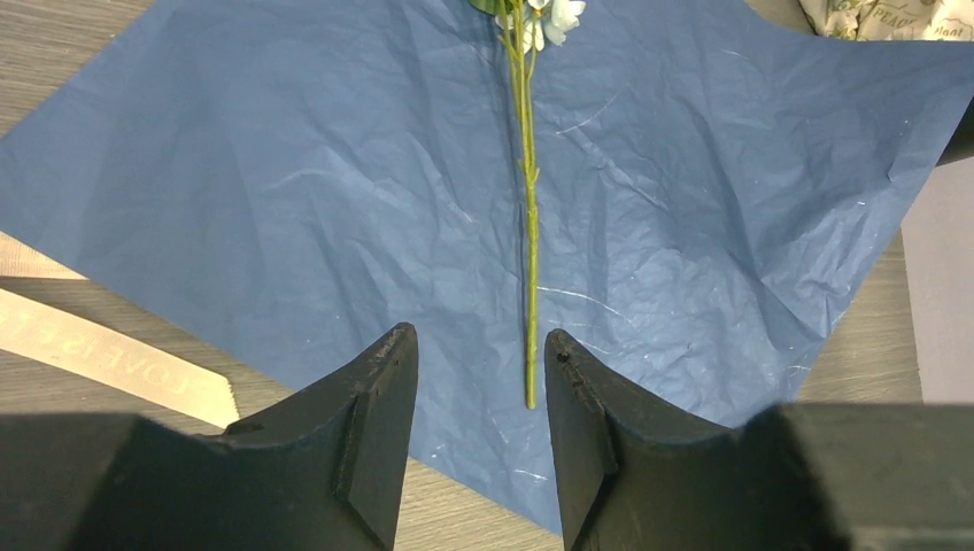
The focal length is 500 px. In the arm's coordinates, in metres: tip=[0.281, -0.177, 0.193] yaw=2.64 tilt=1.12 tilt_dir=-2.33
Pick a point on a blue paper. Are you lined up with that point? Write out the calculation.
Blue paper: at (262, 172)
Where the gripper would land if lowered vertically: (346, 354)
Gap right in the image ≈ -0.055 m
Gap up in the image ≈ 0.103 m
Image right, in the arm's axes = (cos(yaw), sin(yaw)) = (cos(2.64), sin(2.64)) = (-0.877, 0.481)
Image up, in the arm's axes = (-sin(yaw), cos(yaw)) = (-0.481, -0.877)
Move = gap right × image right + gap up × image up = -0.055 × (-0.877, 0.481) + 0.103 × (-0.481, -0.877) = (-0.001, -0.117) m
Goal = tip + move = (0.281, -0.177) + (-0.001, -0.117) = (0.280, -0.294) m
Distance to move = √((-0.001)² + (-0.117)²) = 0.117 m
Lined up (within 0.02 m)? 0.117 ≥ 0.02, so no
